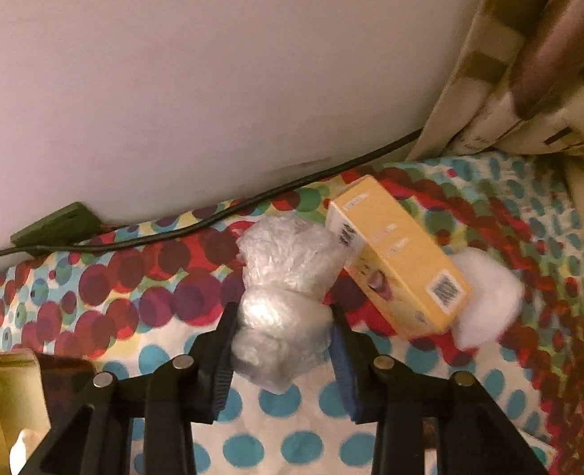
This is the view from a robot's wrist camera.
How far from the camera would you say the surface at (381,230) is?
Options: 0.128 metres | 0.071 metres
0.128 metres
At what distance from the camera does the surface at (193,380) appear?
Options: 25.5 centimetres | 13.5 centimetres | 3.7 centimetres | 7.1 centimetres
7.1 centimetres
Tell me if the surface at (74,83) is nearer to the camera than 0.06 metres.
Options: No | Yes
No
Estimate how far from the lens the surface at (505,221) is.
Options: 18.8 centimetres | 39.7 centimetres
18.8 centimetres
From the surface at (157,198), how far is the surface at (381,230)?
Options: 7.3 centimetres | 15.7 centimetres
15.7 centimetres
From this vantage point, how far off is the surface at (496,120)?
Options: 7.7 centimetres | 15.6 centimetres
15.6 centimetres
